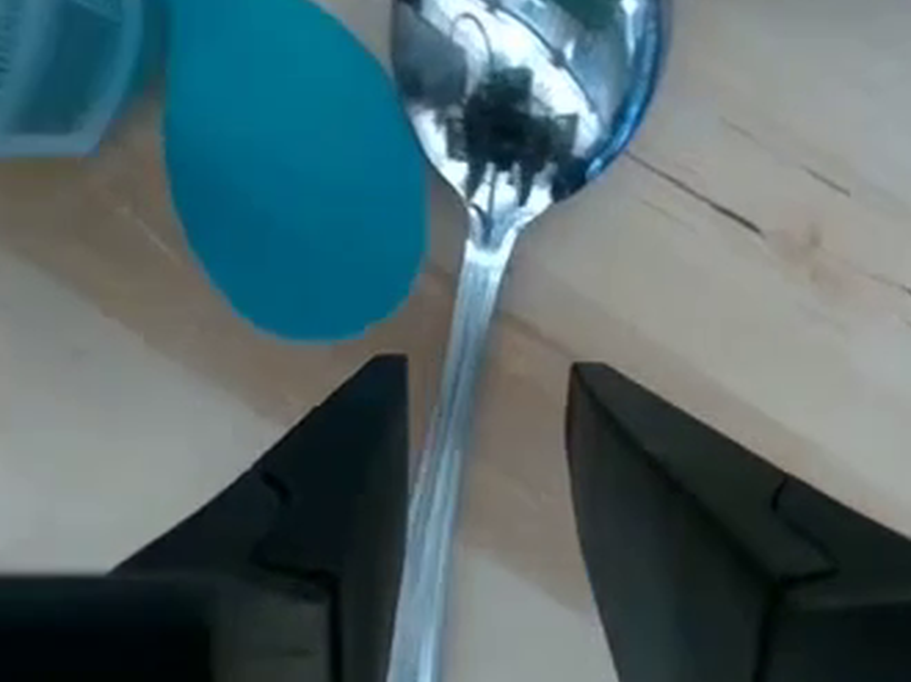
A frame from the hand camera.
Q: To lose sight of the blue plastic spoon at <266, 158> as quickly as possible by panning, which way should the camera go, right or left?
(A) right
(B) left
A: (A)
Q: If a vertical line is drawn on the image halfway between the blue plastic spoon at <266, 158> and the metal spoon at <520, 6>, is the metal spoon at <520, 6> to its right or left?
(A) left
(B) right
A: (B)
